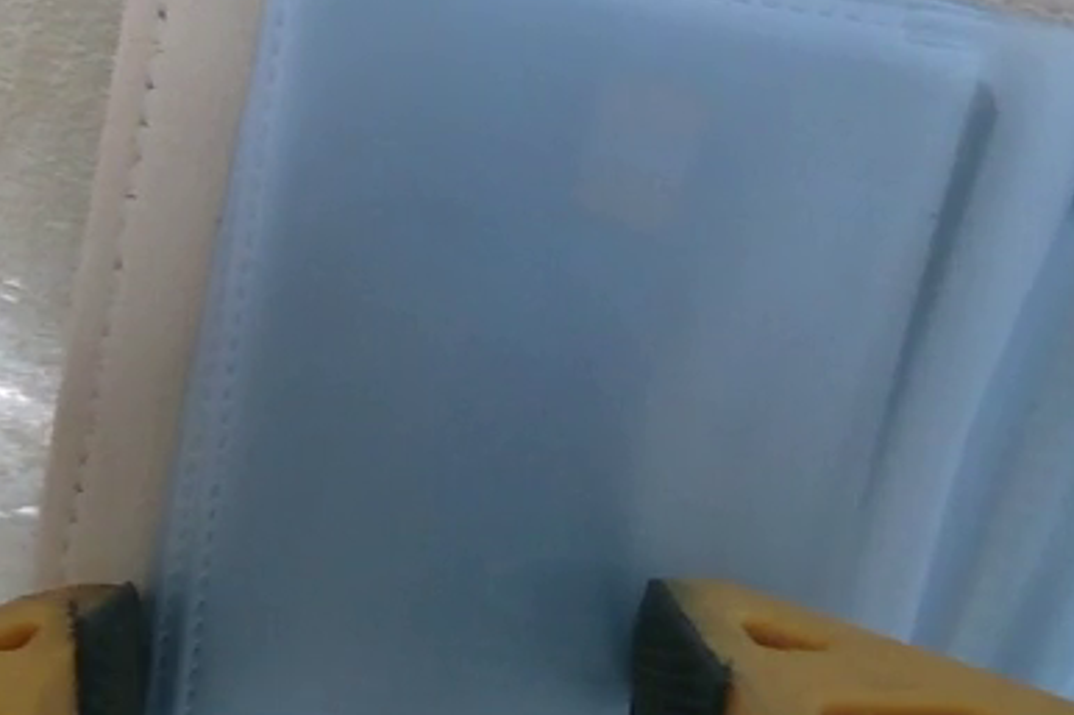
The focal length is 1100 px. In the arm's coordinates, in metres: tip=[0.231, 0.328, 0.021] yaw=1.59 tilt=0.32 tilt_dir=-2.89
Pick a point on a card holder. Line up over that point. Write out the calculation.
Card holder: pixel (168, 134)
Spot straight below the gripper: (393, 619)
Offset right in the picture ≈ -0.019 m
Offset up in the picture ≈ 0.042 m
Picture right, in the arm's axes = (cos(yaw), sin(yaw)) = (cos(1.59), sin(1.59)) = (-0.019, 1.000)
Picture up, in the arm's axes = (-sin(yaw), cos(yaw)) = (-1.000, -0.019)
Move = offset right · picture right + offset up · picture up = -0.019 · (-0.019, 1.000) + 0.042 · (-1.000, -0.019) = (-0.042, -0.020) m
Target = tip + move = (0.231, 0.328) + (-0.042, -0.020) = (0.189, 0.308) m
Length of the move = √((-0.042)² + (-0.020)²) = 0.047 m
Lined up before moving (within 0.02 m)? 0.047 ≥ 0.02, so no
